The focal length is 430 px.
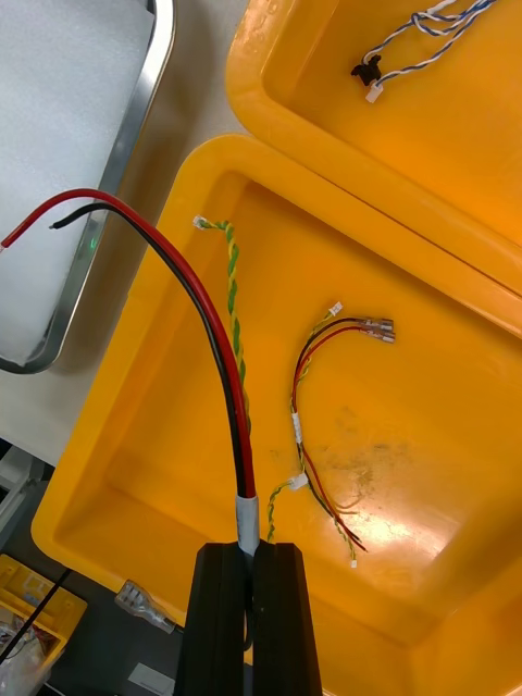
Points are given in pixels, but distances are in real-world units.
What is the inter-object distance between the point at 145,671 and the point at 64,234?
2095 mm

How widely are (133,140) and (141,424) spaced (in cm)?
19.7

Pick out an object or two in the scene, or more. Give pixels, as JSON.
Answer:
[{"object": "red-and-black paired cable", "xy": [207, 315]}, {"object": "twisted green-and-yellow cable", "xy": [230, 273]}]

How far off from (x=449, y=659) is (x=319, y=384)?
244 millimetres

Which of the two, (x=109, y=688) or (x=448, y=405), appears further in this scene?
(x=109, y=688)

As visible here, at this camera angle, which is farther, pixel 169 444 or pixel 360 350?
pixel 169 444

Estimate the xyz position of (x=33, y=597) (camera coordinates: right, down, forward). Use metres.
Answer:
(-0.821, 0.939, 1.593)

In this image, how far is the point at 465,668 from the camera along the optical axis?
31.0cm

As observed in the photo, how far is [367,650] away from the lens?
347 mm

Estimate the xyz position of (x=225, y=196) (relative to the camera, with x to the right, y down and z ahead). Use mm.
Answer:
(-14, -80, 226)

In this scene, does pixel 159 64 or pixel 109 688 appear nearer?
pixel 159 64

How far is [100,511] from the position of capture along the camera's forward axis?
13.02 inches

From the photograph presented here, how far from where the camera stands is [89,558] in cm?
29.9

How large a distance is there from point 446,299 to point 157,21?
208mm

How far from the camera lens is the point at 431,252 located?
183 mm

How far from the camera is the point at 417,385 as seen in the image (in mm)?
275

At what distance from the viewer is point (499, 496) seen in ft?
0.971

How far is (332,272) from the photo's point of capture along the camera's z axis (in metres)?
0.257
